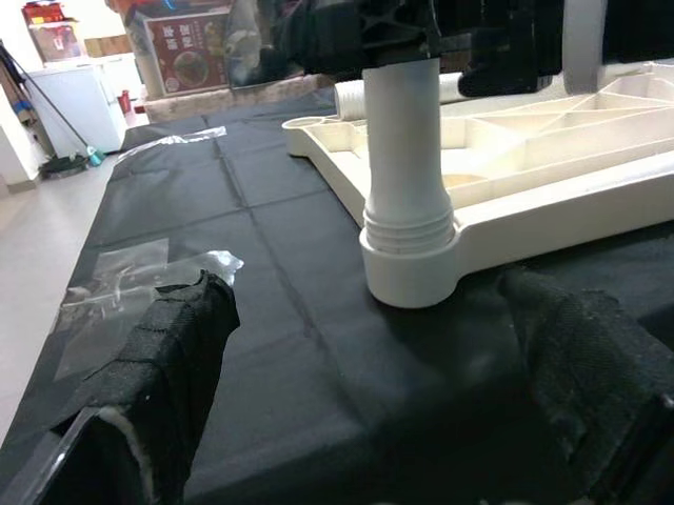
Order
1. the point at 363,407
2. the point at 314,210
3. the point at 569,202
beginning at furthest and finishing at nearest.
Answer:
the point at 314,210, the point at 569,202, the point at 363,407

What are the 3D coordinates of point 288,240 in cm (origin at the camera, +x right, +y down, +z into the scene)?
(-3.9, -1.4, 33.5)

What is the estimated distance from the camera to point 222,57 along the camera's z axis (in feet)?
3.80

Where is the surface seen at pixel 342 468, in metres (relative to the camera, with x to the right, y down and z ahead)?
(0.002, 0.086, 0.174)

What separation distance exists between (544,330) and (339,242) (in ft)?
0.80

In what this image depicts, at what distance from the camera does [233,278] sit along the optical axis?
0.967 feet

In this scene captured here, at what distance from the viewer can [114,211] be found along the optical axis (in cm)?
44.0

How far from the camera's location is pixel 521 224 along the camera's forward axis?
24.2 cm

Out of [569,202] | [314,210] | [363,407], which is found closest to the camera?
[363,407]

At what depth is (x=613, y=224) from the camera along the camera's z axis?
263 mm

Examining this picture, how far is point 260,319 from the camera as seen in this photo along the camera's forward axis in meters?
0.25

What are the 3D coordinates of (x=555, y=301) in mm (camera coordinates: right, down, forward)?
(41, 8, 81)

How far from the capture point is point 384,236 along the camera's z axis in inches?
8.78

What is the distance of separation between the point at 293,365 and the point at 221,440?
49 millimetres

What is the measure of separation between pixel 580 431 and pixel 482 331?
15.0 cm

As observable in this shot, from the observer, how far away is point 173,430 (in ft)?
0.23

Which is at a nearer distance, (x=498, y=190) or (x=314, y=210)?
(x=498, y=190)

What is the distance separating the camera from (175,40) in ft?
3.63

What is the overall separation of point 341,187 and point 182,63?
0.99 metres

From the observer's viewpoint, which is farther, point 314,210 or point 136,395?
point 314,210

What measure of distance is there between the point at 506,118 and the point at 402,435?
33.4cm

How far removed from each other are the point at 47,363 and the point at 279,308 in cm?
13.1

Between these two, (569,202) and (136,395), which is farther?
(569,202)
